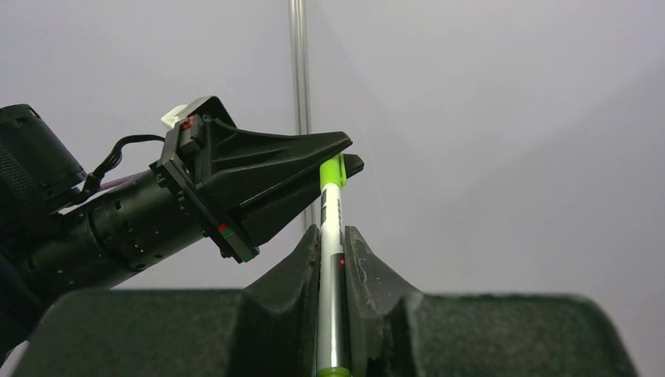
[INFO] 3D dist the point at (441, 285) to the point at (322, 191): 69 centimeters
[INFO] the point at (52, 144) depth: 21 centimeters
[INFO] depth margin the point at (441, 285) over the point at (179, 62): 11 centimeters
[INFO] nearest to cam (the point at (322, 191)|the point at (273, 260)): The point at (322, 191)
